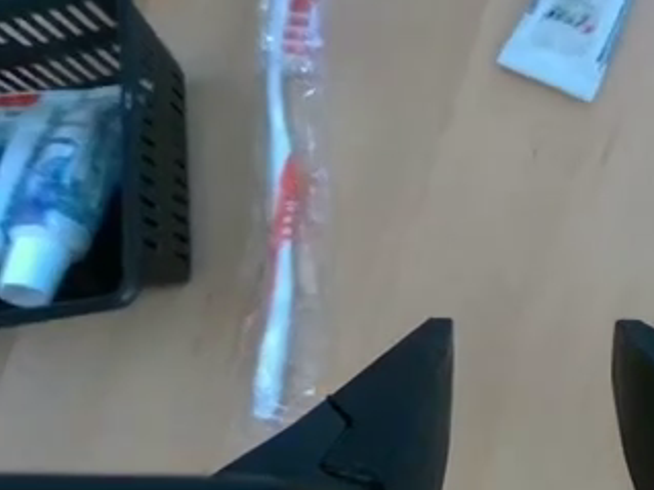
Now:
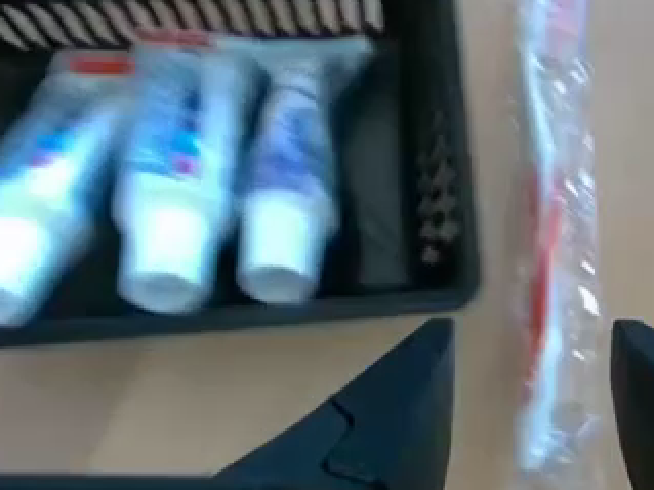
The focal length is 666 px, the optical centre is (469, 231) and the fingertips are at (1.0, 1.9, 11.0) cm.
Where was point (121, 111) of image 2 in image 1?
out of view
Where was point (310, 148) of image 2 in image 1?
[62, 187]
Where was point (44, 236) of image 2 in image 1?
out of view
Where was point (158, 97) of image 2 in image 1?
out of view
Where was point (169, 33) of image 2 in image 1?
[7, 98]
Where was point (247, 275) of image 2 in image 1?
out of view
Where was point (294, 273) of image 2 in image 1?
[27, 288]
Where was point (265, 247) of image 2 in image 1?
[9, 269]
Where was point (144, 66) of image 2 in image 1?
out of view
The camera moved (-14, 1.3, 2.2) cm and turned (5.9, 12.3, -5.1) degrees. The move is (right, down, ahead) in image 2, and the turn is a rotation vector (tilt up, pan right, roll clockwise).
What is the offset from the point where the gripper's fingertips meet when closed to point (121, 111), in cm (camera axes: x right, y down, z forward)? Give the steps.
In image 1: out of view, so can't triangulate
Depth: about 17.5 cm
Right of the camera = (x - centre x) * depth / focal length = (121 - 469) * 17.5 / 666 = -9.1 cm
Down from the camera = (y - centre y) * depth / focal length = (111 - 231) * 17.5 / 666 = -3.2 cm
Offset = (right, down, depth) - fingertips = (-9.1, -3.2, 17.5) - (1.0, 1.9, 11.0) = (-10.1, -5.1, 6.5) cm
If I closed now, would that point be between the fingertips? no
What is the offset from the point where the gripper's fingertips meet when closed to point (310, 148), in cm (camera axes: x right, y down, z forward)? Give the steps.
In image 1: (62, 187)
Lens distortion: small
Corrected for the turn = (62, 187) rotated by (-5.9, -12.3, 5.1) degrees = (-161, 205)
Disparity in x = -161 - 310 = -471 px
Pixels from centre = -161 - 469 = -630 px
Depth = (focal length * move right - pixels from centre * move ahead) / disparity = (666 * (-14) - (-630) * 2.2) / (-471) = (-9324 - (-1386)) / (-471) = -7938 / (-471) = 16.9 cm
Right of the camera = (x - centre x) * depth / focal length = (310 - 469) * 16.9 / 666 = -4.0 cm
Down from the camera = (y - centre y) * depth / focal length = (148 - 231) * 16.9 / 666 = -2.1 cm
Offset = (right, down, depth) - fingertips = (-4.0, -2.1, 16.9) - (1.0, 1.9, 11.0) = (-5.0, -4.0, 5.9) cm
If I closed now, would that point be between the fingertips? no
